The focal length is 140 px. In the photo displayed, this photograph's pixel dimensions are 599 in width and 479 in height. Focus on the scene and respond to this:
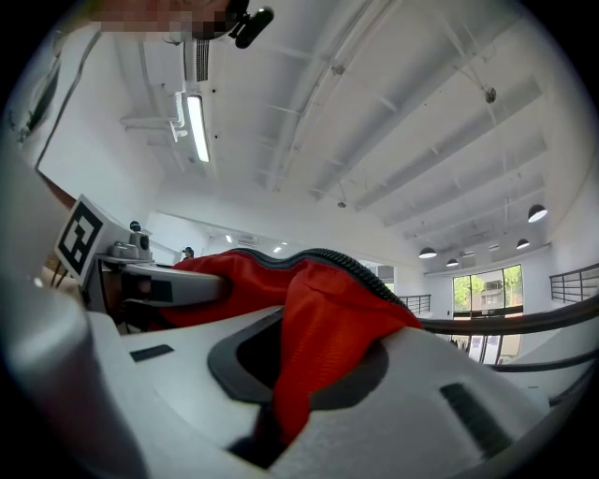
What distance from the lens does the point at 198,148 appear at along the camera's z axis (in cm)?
180.0

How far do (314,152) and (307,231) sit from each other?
2.110 m

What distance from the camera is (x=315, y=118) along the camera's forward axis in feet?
5.933

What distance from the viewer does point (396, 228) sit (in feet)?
16.772

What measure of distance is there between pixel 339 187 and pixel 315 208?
916mm

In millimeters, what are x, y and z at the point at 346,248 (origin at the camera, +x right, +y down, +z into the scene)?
(1524, 411, 4507)

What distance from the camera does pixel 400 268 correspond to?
5295 millimetres

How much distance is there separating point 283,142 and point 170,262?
562.2 cm

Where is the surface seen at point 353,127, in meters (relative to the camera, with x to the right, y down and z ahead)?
(0.939, -1.935, 2.059)

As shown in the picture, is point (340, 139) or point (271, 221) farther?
point (271, 221)

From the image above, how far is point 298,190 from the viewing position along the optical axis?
12.749 feet

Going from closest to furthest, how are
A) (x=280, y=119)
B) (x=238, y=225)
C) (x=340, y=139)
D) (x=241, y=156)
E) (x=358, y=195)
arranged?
(x=280, y=119)
(x=340, y=139)
(x=241, y=156)
(x=238, y=225)
(x=358, y=195)

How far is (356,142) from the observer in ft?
7.686

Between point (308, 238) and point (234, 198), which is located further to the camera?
point (308, 238)

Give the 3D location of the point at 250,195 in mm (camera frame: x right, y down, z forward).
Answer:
(-1347, -1098, 3569)

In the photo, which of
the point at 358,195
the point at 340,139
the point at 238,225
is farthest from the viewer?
the point at 358,195

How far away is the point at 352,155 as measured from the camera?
8.727ft

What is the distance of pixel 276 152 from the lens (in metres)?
2.521

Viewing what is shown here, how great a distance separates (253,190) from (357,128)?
286.2 centimetres

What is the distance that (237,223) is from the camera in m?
3.419

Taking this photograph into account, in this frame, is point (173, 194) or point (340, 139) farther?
point (173, 194)

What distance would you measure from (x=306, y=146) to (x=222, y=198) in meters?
2.446

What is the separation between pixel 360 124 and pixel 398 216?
371.6 cm
